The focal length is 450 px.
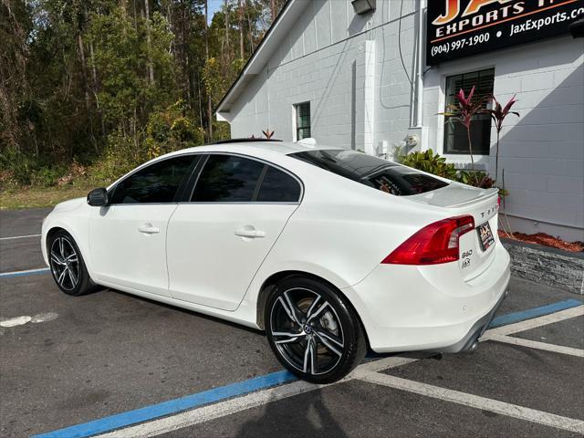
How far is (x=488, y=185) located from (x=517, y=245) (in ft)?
3.56

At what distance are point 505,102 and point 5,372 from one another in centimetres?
660

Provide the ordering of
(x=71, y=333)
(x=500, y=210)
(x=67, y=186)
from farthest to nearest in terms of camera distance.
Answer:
(x=67, y=186) > (x=500, y=210) > (x=71, y=333)

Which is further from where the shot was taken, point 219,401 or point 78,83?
point 78,83

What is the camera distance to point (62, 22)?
18.0 meters

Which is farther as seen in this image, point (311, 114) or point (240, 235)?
point (311, 114)

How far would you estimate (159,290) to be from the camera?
12.3ft

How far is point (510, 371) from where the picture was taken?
3.16 meters

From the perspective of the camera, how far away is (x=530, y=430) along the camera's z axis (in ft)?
8.30

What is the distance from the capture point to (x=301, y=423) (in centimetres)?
261

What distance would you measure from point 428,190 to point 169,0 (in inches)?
1180

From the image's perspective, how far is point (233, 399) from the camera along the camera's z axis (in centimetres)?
285

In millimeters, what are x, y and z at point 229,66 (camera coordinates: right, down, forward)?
(-3600, -8802, 25656)

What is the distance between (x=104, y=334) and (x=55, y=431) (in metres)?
1.28

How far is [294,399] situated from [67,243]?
307 cm

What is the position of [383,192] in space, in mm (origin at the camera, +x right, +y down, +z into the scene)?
(578, -164, 2809)

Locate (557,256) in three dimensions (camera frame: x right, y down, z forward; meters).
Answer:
(2.86, 0.41, 4.79)

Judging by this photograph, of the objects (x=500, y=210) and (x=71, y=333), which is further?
(x=500, y=210)

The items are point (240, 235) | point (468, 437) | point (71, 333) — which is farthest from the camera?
point (71, 333)

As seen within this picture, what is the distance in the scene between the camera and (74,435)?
2510 mm

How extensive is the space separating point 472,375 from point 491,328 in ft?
2.98

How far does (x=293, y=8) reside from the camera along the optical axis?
409 inches

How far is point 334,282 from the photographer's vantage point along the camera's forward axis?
2.66 meters
